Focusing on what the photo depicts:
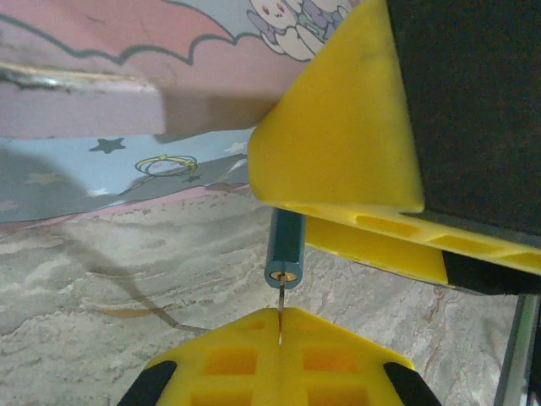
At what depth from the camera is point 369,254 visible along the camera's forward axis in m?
0.120

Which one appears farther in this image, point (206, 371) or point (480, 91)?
point (206, 371)

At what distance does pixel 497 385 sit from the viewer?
239 millimetres

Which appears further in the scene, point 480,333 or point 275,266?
point 480,333

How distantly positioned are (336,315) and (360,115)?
0.433 ft

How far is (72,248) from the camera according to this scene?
0.327ft

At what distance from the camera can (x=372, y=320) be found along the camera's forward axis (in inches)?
6.90

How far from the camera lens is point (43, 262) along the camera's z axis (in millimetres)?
94

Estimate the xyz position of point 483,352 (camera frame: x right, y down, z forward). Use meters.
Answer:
(0.154, 0.110, 0.242)

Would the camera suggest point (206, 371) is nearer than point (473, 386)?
Yes

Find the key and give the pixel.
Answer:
(281, 298)

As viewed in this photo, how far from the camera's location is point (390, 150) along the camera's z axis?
1.73 inches

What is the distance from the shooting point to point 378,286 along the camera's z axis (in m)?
0.188

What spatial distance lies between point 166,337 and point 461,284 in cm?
10.3

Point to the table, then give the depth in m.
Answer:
(101, 288), 0.101 m

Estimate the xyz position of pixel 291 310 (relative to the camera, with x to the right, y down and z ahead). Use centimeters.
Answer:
(0.4, 2.8, 8.7)

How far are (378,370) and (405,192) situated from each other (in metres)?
0.037

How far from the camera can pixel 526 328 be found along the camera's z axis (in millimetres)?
310

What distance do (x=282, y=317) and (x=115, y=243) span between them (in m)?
0.062
